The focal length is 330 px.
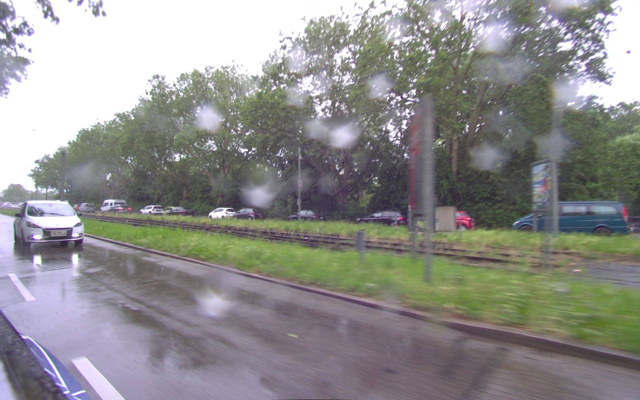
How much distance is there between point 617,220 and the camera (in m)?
16.0

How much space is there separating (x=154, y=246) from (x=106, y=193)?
3043 inches

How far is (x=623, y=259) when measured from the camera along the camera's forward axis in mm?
10030

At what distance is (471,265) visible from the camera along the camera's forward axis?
10386mm

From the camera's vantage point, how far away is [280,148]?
97.3ft

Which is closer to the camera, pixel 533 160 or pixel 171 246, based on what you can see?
pixel 171 246

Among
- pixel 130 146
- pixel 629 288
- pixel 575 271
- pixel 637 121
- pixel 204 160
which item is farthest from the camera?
pixel 637 121

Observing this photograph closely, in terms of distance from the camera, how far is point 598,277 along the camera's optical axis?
8.46m

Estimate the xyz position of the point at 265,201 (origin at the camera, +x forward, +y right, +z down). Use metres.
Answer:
(42.59, -6.29, 0.36)

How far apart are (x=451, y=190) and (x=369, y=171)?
762cm

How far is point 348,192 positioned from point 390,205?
6100 mm

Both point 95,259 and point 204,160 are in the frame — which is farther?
point 204,160

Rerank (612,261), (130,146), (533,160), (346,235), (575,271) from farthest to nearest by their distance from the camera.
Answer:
(130,146), (533,160), (346,235), (612,261), (575,271)

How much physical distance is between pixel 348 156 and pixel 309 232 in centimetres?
1830

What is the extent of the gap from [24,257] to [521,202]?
28.4m

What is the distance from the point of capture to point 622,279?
8184mm

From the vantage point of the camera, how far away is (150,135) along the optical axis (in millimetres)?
49235

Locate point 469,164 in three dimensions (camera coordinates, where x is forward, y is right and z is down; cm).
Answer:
(2752, 1279, -274)

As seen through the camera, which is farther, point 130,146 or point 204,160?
point 130,146

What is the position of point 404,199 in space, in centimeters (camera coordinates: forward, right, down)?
(2994, 809, 4)

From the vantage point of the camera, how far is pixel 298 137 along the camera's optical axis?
26.8 meters

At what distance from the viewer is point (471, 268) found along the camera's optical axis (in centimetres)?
1041

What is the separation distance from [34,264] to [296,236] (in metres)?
11.5
